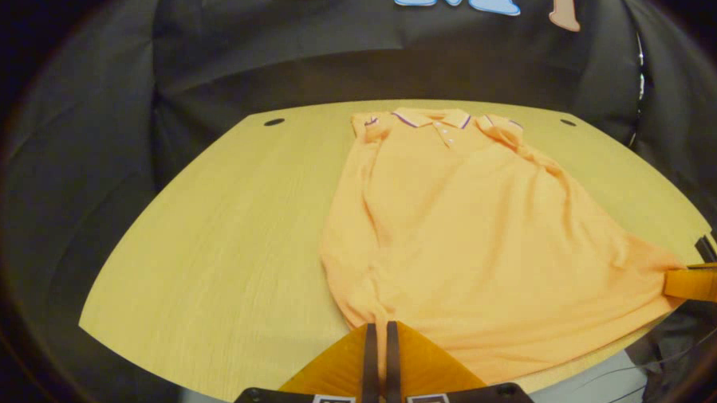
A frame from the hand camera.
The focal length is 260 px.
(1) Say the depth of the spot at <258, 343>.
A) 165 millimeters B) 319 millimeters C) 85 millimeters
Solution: A) 165 millimeters
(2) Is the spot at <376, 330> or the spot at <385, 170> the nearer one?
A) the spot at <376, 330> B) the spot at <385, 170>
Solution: A) the spot at <376, 330>
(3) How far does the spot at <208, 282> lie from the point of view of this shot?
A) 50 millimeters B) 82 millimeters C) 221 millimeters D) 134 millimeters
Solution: C) 221 millimeters
